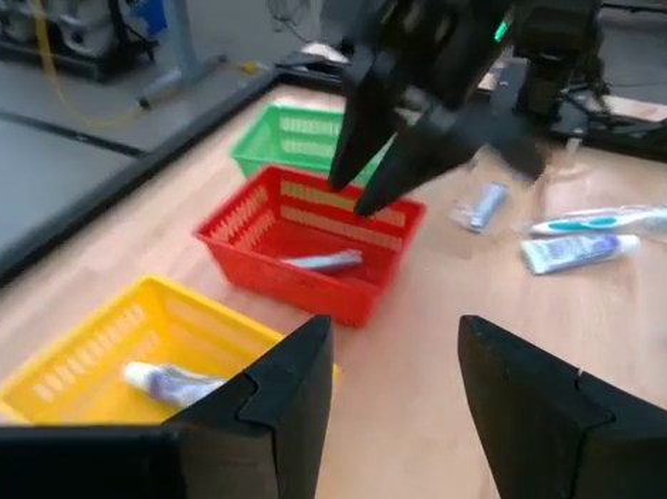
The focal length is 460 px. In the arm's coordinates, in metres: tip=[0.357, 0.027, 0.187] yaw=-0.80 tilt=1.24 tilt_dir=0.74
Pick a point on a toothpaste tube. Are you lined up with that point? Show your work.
Toothpaste tube: pixel (169, 382)
Going straight down, the gripper lands: below the picture
Gap right in the picture ~ -0.115 m
Gap up in the picture ~ 0.099 m
Picture right, in the arm's axes = (cos(yaw), sin(yaw)) = (cos(-0.80), sin(-0.80)) = (0.697, -0.717)
Picture up, in the arm's axes = (-sin(yaw), cos(yaw)) = (0.717, 0.697)
Move = gap right * picture right + gap up * picture up = -0.115 * (0.697, -0.717) + 0.099 * (0.717, 0.697) = (-0.009, 0.151) m
New position = tip + move = (0.357, 0.027) + (-0.009, 0.151) = (0.348, 0.178) m
Distance to move = sqrt((-0.009)**2 + 0.151**2) = 0.151 m
Lined up (within 0.02 m)? 0.151 >= 0.02, so no
